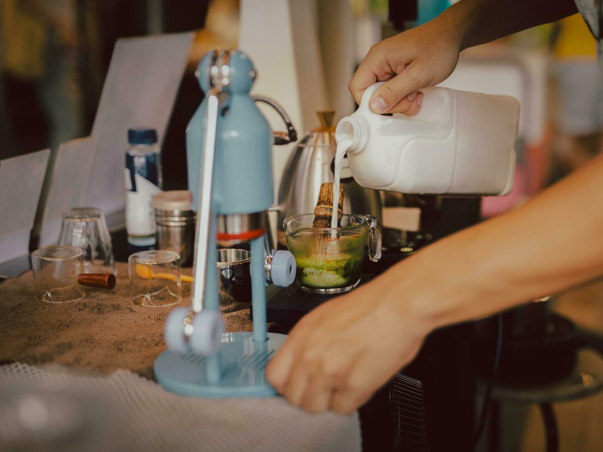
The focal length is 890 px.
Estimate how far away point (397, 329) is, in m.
0.864
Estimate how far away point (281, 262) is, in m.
0.983
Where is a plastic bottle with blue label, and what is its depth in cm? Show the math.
Location: (141, 185)
Edge pixels: (141, 246), (143, 128)
Apparent span = sqrt((143 - 141)^2 + (246 - 128)^2) = 118 px
True span ≈ 18.5 cm
Depth = focal length * true span / apparent span = 890 * 18.5 / 118 = 139.5 cm
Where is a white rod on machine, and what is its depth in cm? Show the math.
Location: (205, 202)
Edge pixels: (197, 312), (213, 88)
Apparent span = sqrt((213 - 197)^2 + (312 - 88)^2) = 225 px
True span ≈ 21.8 cm
Depth = focal length * true span / apparent span = 890 * 21.8 / 225 = 86.2 cm
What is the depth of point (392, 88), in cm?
111.8
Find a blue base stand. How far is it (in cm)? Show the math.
Location: (229, 365)
Edge pixels: (156, 379), (282, 344)
Apparent span = sqrt((282 - 156)^2 + (379 - 344)^2) = 131 px
True span ≈ 13.6 cm
Depth = focal length * true span / apparent span = 890 * 13.6 / 131 = 92.4 cm
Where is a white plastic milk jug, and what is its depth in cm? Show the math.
Location: (434, 144)
Edge pixels: (338, 147), (514, 141)
Apparent span = sqrt((514 - 338)^2 + (147 - 141)^2) = 176 px
True span ≈ 23.1 cm
Depth = focal length * true span / apparent span = 890 * 23.1 / 176 = 116.8 cm
